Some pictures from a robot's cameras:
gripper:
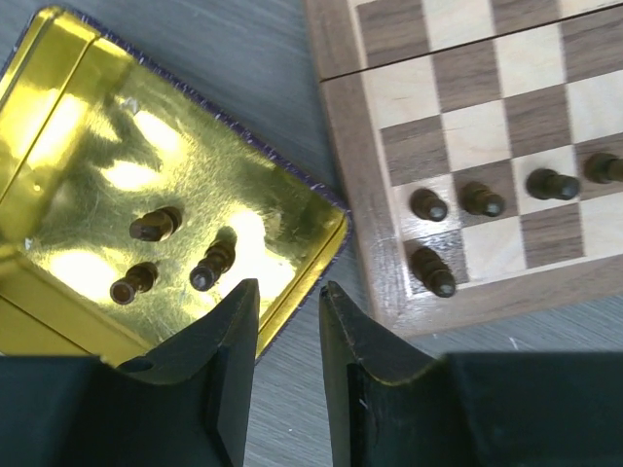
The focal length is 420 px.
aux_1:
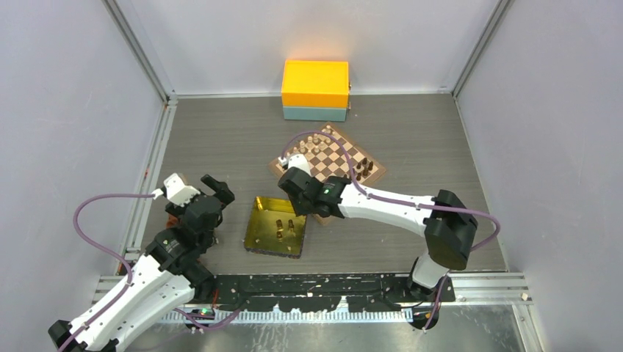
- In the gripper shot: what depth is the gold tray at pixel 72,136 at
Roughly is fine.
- 229 mm
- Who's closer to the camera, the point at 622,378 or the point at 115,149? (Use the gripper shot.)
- the point at 622,378
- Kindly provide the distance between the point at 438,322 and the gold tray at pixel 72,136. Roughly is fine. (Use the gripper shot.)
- 227 mm
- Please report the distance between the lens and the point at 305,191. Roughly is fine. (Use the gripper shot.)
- 235 mm
